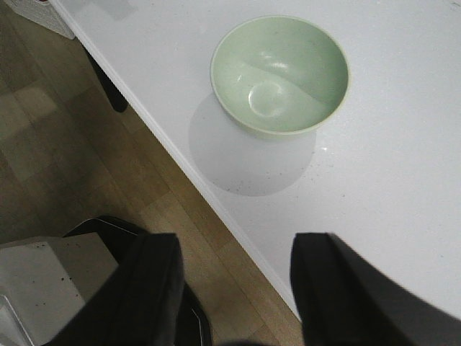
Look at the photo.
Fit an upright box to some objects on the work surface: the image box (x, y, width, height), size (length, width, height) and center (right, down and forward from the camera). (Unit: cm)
- light green bowl: [211, 16, 137, 120], [12.8, 11.4, 6.5], [4.5, -9.2, 37.0] cm

